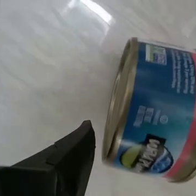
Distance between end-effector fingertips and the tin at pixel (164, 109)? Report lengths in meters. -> Approximately 0.039 m.
